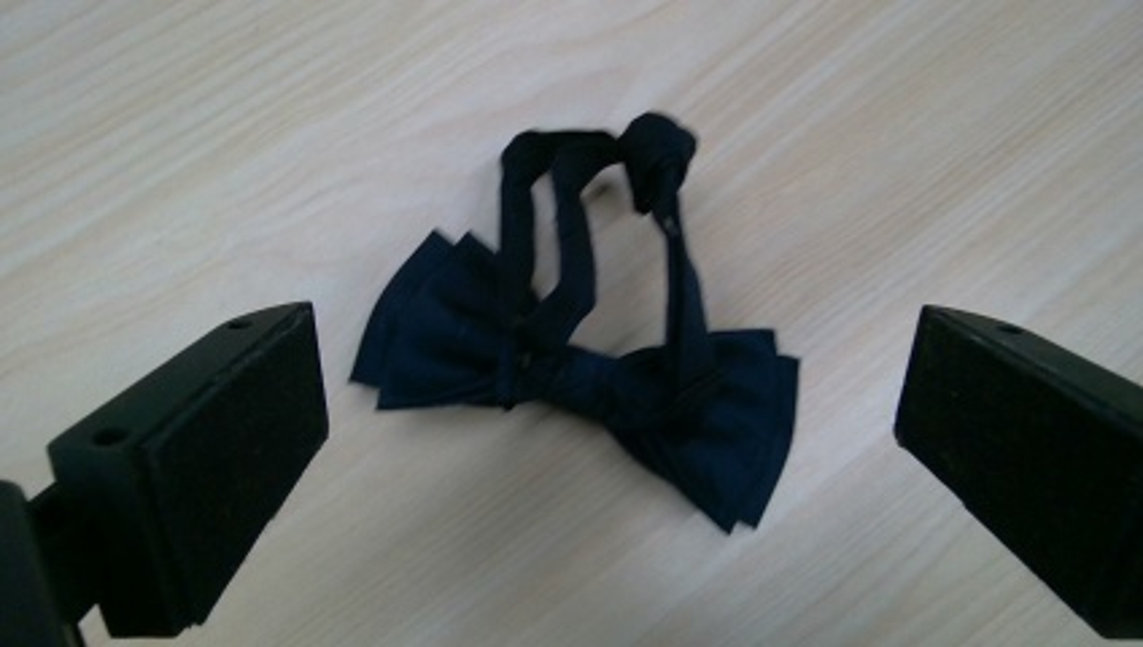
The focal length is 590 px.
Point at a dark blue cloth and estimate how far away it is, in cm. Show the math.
Pixel: (691, 397)
Edge pixels: (570, 409), (672, 122)
Size in pixels = √((672 - 570)² + (409 - 122)²) = 305 px
Actual size ≈ 7.6 cm
Distance from the camera = focal length × actual size / size in pixels = 590 × 7.6 / 305 = 14.7 cm
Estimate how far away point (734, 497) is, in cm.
15.1
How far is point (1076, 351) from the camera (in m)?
0.172
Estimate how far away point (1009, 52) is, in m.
0.187
